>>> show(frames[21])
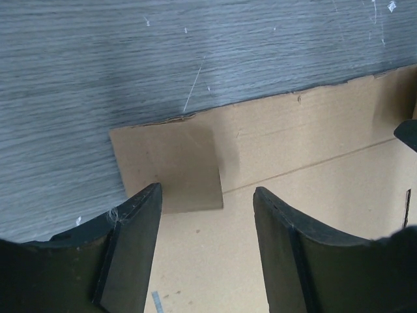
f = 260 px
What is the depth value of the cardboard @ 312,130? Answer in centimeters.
19.1
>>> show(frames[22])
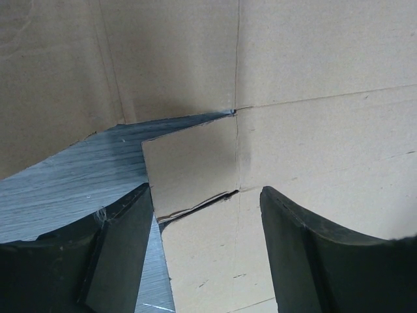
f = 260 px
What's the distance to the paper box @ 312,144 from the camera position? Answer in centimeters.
17.5
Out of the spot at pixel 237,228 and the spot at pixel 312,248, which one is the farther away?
spot at pixel 237,228
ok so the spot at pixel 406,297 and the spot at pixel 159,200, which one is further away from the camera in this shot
spot at pixel 159,200
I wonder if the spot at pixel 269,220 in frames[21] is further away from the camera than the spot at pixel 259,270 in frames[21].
no
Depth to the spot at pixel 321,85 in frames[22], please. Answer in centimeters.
15.2
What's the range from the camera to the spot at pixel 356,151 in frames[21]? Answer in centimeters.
21.3
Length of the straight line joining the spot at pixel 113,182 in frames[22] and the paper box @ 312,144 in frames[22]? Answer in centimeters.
13.2
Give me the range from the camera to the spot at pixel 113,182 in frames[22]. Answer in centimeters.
14.8
